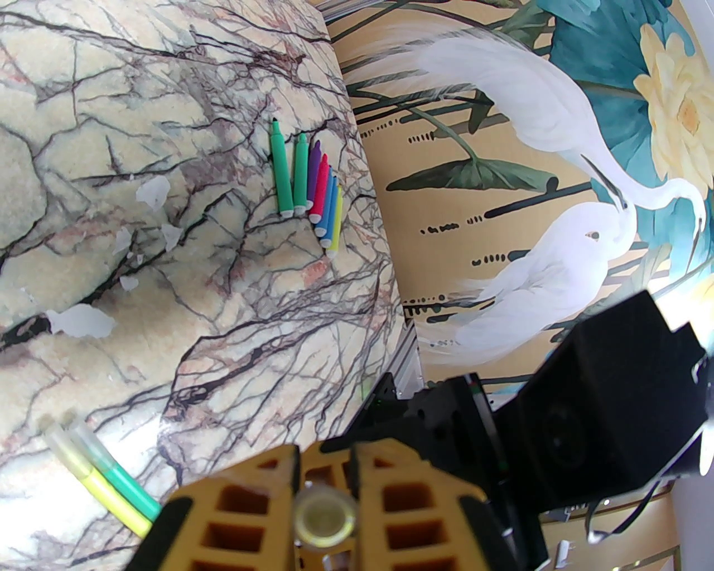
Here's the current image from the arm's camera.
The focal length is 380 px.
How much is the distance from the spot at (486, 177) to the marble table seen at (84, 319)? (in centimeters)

about 70.2 centimeters

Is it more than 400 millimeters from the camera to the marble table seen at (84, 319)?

no

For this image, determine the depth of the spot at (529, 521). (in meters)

about 0.097 meters

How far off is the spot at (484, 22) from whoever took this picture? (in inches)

about 22.3 inches

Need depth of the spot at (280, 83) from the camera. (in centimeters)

about 44.8 centimeters

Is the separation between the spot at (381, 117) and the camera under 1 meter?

yes

